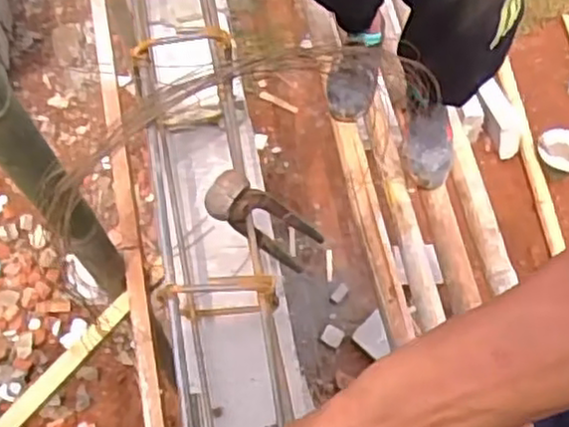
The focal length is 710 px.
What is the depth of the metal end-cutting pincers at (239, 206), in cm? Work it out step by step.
Endpoints: (204, 198), (303, 269)
True span: about 10.4 cm
Span in the image = sqrt((303 - 204)^2 + (269 - 198)^2) = 122 px
Depth = focal length * true span / span in the image = 710 * 10.4 / 122 = 60.5 cm
